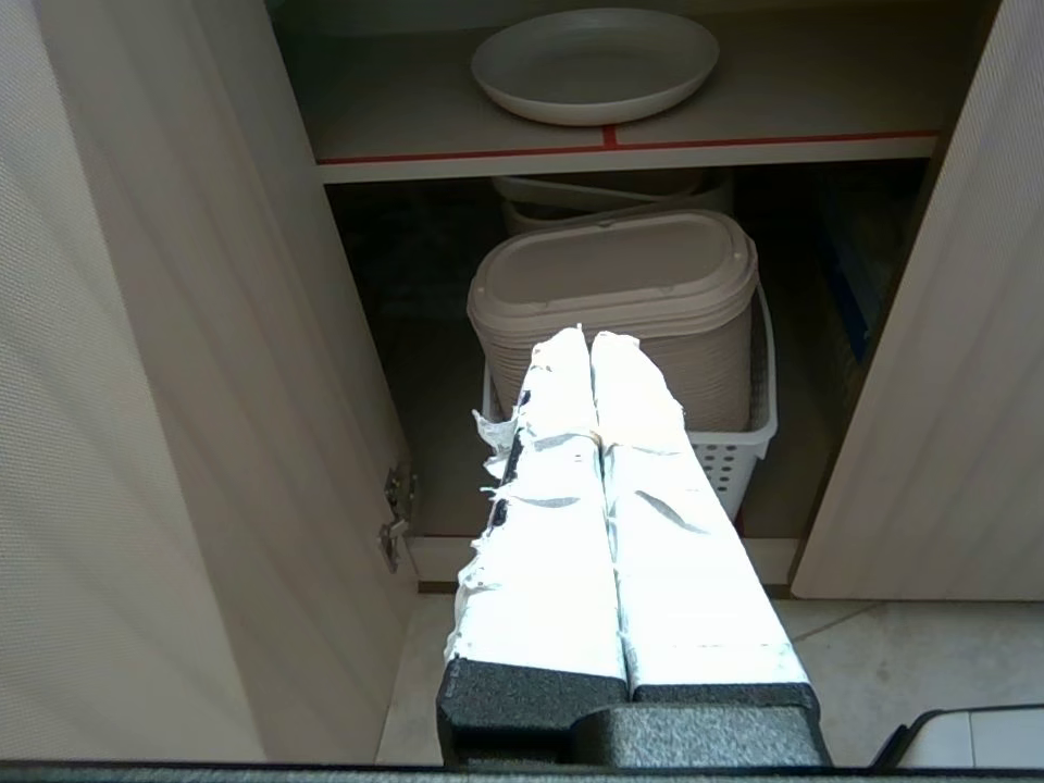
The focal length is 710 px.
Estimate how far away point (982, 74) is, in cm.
34.3
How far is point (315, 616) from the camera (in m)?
0.53
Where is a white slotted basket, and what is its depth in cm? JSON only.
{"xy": [729, 452], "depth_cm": 61.7}
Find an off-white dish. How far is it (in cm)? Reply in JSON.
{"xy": [594, 66], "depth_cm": 59.7}
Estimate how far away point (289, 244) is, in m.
0.48
